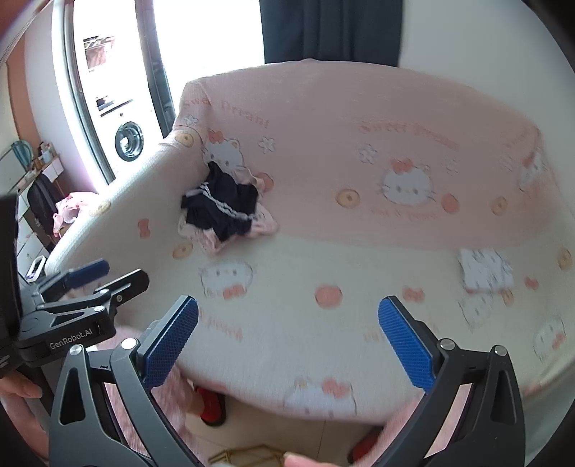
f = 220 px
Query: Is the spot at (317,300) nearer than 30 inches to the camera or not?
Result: Yes
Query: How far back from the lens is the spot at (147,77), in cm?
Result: 62.2 centimetres
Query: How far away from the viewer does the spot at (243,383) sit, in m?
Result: 0.342 metres
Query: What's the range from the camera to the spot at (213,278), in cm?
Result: 50.9 centimetres
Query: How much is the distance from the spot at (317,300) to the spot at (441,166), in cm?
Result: 53.0 centimetres
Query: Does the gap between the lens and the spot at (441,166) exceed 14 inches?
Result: Yes
